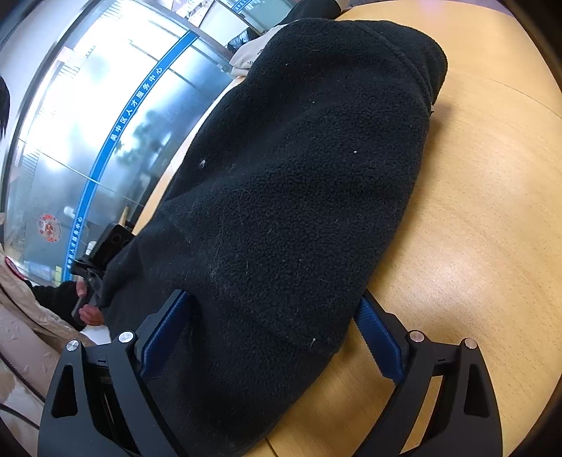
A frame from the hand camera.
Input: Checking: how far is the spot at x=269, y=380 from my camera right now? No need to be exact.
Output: The spot at x=269, y=380 appears at a camera distance of 88mm.
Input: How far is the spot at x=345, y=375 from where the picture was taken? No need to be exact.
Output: The spot at x=345, y=375 lies at roughly 107mm from the camera.
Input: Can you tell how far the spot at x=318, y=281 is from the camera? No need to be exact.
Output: The camera is separated from the spot at x=318, y=281 by 91mm.
